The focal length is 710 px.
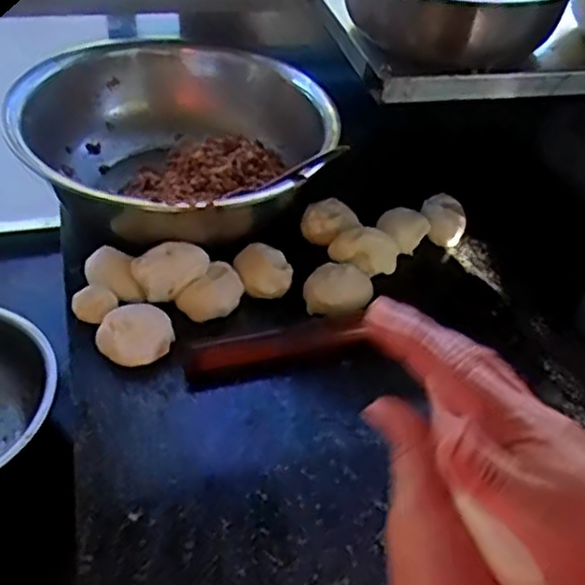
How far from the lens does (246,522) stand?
560mm

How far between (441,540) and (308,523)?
0.288 m

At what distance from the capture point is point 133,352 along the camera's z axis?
63.9 centimetres

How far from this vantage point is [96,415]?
2.003 feet

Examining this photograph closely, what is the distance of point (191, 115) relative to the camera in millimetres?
872

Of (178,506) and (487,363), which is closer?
(487,363)

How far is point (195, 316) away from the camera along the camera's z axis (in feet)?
2.295

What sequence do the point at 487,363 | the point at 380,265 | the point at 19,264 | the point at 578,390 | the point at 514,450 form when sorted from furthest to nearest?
1. the point at 19,264
2. the point at 380,265
3. the point at 578,390
4. the point at 487,363
5. the point at 514,450

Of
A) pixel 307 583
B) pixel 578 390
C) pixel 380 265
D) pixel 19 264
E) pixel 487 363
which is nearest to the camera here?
pixel 487 363

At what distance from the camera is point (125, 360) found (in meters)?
0.641

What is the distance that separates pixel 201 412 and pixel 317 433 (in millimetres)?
106

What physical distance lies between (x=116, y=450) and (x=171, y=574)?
117 millimetres

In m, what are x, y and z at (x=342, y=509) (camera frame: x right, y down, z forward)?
(0.041, 0.176, 0.575)

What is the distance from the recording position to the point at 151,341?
2.112ft

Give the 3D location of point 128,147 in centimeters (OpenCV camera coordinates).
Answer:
(-20.4, -17.9, 87.4)

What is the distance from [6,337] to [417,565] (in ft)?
2.080

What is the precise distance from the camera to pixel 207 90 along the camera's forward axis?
0.863m

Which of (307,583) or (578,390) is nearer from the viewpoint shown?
(307,583)

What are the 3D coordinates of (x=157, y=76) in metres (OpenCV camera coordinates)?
(-0.163, -0.261, 0.848)

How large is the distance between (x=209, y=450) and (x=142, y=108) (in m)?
0.455

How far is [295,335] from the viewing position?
0.707 meters

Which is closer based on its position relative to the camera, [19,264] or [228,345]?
[228,345]

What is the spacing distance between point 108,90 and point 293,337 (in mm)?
392
